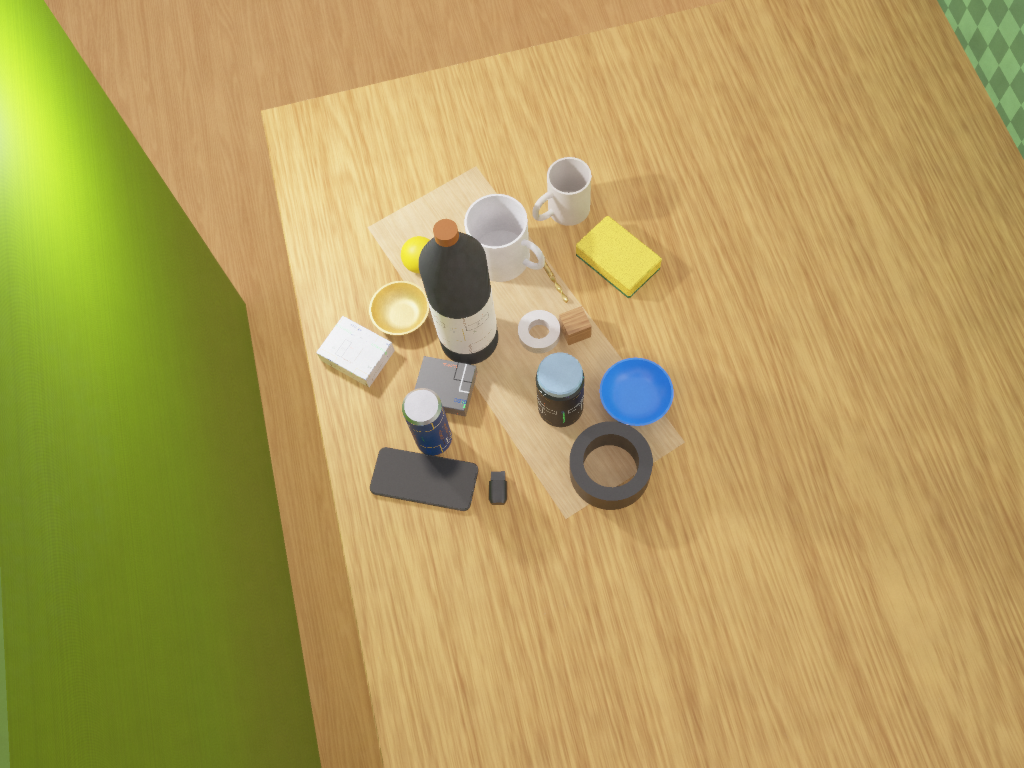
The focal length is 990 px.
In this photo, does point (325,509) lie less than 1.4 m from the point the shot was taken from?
no

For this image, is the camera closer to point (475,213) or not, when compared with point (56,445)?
no

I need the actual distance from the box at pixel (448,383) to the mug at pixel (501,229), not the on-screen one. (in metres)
0.28 m

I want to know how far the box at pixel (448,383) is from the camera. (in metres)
1.43 m

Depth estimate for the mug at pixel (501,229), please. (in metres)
1.54 m

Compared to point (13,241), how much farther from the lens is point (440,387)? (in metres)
0.35 m

